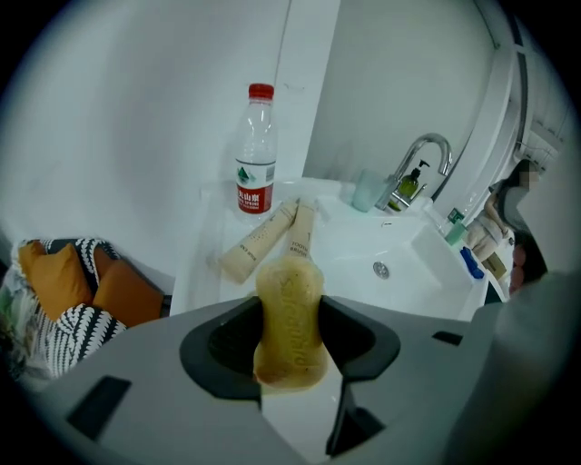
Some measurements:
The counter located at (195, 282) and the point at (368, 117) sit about 0.726 m from each other.
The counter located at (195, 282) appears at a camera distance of 0.171 m.
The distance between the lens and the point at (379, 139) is 0.478 m.
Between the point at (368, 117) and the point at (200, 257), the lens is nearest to the point at (200, 257).
